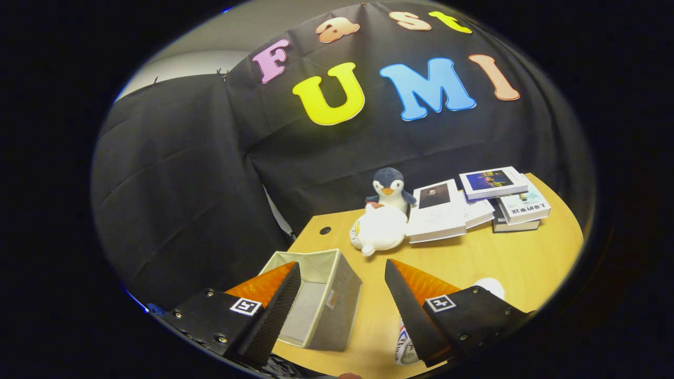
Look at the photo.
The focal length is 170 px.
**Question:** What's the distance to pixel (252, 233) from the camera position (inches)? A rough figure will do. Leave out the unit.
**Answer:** 36

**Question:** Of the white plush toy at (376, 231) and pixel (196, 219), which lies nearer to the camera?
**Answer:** white plush toy at (376, 231)

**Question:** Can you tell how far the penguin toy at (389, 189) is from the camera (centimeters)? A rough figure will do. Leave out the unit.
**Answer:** 54

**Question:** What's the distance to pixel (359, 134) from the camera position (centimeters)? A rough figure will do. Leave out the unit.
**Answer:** 73

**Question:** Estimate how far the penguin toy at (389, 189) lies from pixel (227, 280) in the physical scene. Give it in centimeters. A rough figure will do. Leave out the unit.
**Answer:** 96

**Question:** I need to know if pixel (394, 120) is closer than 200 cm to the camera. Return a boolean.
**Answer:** True

